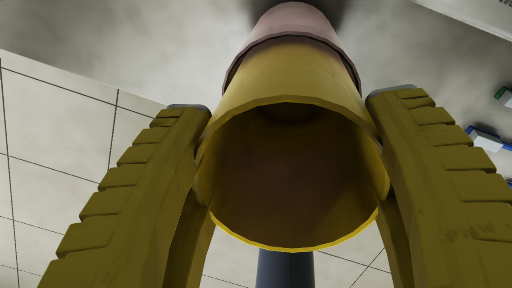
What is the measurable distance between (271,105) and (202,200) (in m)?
0.095

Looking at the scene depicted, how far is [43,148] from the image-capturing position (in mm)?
1384

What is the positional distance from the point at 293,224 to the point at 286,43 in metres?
0.081

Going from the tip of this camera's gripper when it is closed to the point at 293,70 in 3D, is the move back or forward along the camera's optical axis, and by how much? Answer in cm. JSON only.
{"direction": "back", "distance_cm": 1.9}

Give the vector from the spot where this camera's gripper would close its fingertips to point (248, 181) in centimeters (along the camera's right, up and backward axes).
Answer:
(-1.7, -1.6, -2.2)

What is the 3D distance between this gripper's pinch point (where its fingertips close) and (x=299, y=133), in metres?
0.063

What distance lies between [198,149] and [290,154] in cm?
8.3

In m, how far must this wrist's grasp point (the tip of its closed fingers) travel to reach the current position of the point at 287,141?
0.057

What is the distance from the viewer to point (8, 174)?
1.480m

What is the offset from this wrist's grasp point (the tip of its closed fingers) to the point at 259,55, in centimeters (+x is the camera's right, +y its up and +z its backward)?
(-1.2, 4.1, -1.1)

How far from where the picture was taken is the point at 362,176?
0.478 ft

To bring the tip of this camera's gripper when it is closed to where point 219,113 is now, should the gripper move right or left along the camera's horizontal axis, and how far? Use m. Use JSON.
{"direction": "left", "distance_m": 0.026}

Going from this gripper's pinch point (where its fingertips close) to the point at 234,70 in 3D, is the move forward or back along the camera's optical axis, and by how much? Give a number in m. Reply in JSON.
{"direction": "forward", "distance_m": 0.044}

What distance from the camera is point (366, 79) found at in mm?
272

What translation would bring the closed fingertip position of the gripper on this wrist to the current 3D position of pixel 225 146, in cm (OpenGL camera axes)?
(-2.8, 0.1, -1.9)

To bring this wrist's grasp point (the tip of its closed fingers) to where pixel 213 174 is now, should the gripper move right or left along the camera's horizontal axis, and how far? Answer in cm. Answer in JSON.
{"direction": "left", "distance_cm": 3.2}

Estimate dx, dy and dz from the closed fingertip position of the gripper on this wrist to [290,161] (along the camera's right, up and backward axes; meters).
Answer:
(0.005, -0.007, -0.043)

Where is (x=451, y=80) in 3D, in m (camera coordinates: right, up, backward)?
(0.147, 0.048, -0.266)

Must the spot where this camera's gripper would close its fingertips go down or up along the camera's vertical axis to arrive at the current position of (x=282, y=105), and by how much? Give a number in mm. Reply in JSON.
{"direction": "up", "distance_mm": 25}

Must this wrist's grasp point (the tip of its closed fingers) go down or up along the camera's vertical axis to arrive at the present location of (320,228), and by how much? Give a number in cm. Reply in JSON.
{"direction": "down", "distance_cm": 3.3}
